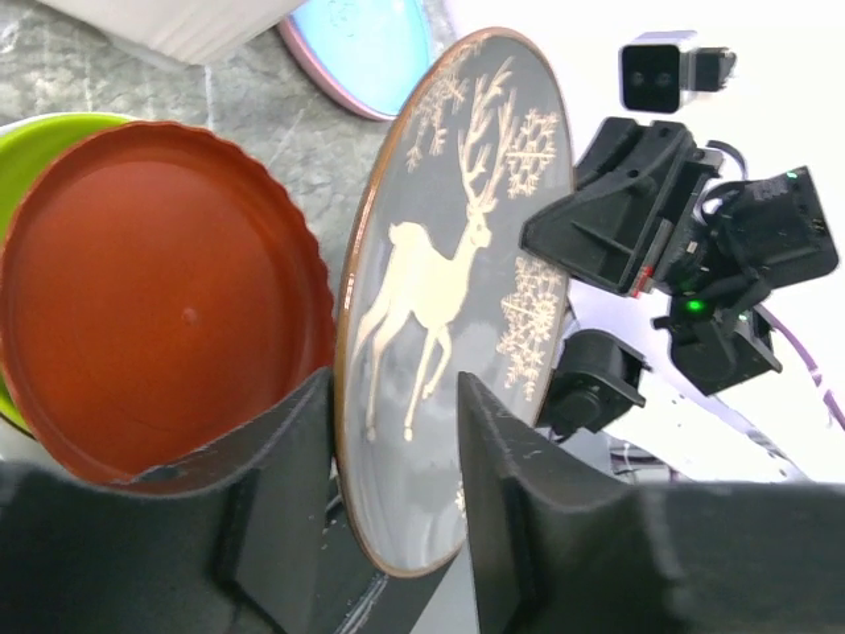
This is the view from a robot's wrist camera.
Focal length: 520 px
With the round grey reindeer-patterned plate seen at [444, 300] as reference, camera depth of the light blue plate seen at [365, 49]: farther.
Carrying the red plate seen at [165, 297] to the light blue plate seen at [365, 49] means a horizontal move to the right in the frame.
For the lime green plate seen at [40, 141] versus the red plate seen at [165, 297] in the camera frame, the vertical direction is up.
Considering only the image's vertical axis, the way the light blue plate seen at [365, 49] lies from the round grey reindeer-patterned plate seen at [444, 300] is up.
For the lime green plate seen at [40, 141] to get to the light blue plate seen at [365, 49], it must be dragged across the image to the right.
